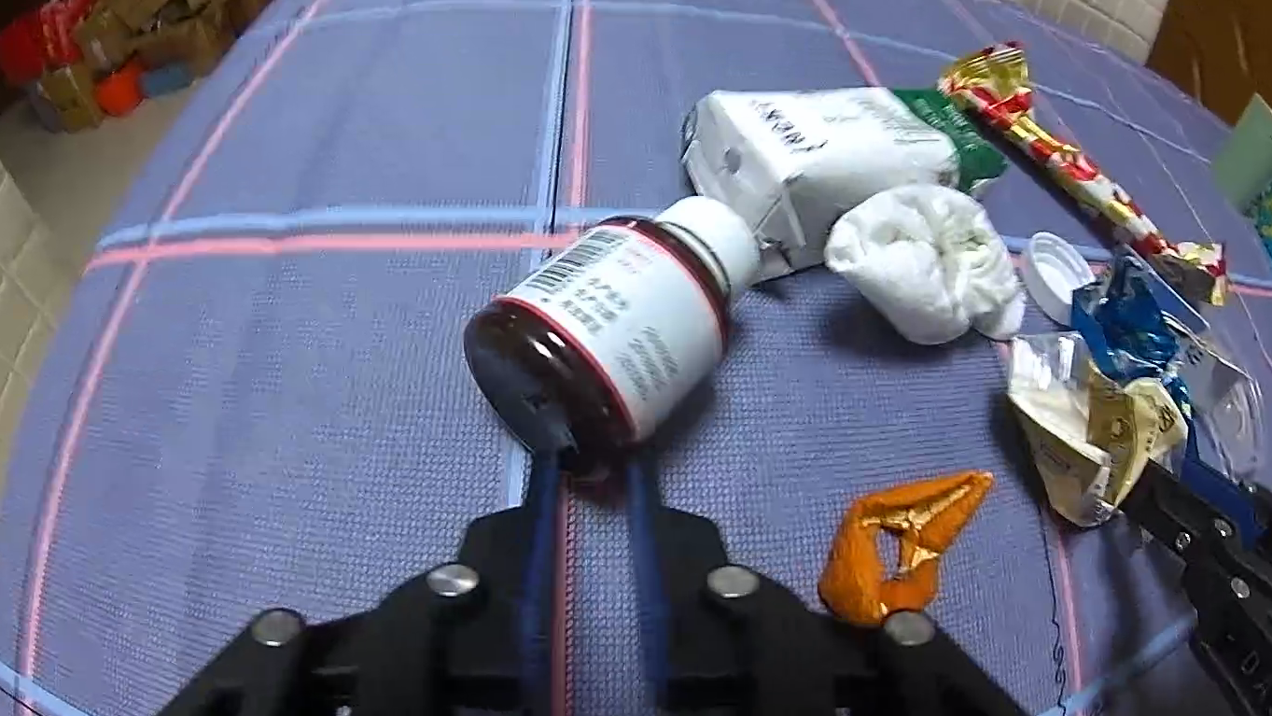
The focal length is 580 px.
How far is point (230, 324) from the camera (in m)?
0.15
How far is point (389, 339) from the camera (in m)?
0.15
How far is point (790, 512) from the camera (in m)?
0.13
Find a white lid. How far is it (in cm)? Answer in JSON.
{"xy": [712, 223], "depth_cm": 13.4}
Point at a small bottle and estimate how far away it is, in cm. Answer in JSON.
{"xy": [587, 354], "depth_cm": 10.4}
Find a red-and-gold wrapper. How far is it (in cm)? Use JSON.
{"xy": [986, 84], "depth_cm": 23.2}
